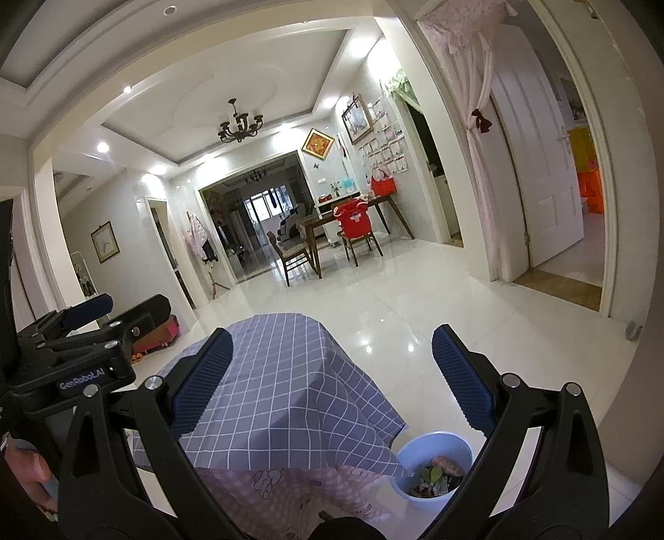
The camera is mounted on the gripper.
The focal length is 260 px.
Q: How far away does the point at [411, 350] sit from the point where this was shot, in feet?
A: 4.5 feet, roughly.
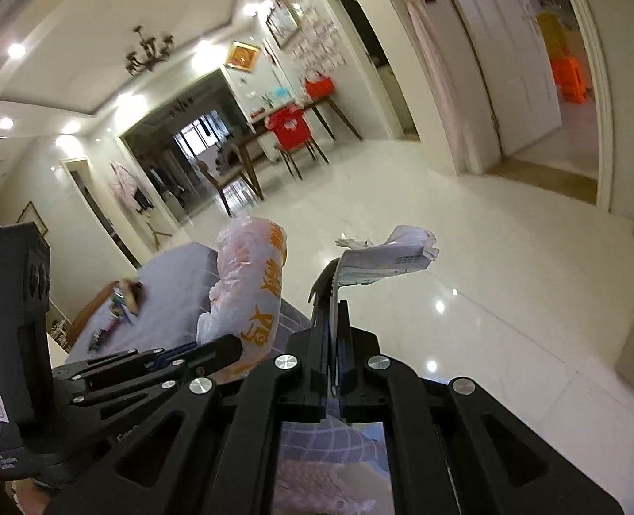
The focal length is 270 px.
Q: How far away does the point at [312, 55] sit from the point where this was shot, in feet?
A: 8.4 feet, roughly.
